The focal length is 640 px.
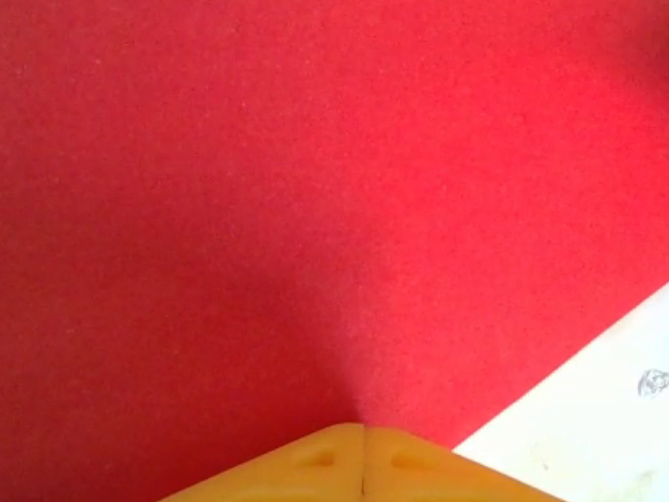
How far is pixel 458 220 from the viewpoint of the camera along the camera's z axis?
0.309 feet

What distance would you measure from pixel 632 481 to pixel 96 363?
10.4cm

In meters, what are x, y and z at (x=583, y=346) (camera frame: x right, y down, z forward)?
(0.044, 0.017, 0.111)

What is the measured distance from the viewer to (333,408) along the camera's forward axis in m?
0.09

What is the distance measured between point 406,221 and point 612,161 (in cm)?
4.0

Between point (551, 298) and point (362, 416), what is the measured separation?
0.123 ft

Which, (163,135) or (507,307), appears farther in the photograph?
(507,307)

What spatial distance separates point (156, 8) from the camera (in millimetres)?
71

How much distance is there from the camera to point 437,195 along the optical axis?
0.09 meters

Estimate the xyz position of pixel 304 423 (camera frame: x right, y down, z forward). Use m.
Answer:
(-0.004, 0.024, 0.091)

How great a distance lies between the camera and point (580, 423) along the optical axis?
0.12m

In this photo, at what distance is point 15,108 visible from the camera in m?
0.07

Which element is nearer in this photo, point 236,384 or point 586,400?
point 236,384

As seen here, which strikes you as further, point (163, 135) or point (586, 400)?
point (586, 400)

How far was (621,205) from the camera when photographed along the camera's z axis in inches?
4.23

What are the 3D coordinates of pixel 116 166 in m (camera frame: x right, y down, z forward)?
(-0.025, -0.010, 0.073)

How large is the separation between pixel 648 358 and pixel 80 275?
3.96 inches

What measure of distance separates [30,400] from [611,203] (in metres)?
0.09

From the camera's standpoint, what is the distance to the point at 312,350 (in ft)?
0.29

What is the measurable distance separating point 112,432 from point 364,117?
0.05 meters

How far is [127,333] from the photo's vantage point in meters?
0.08
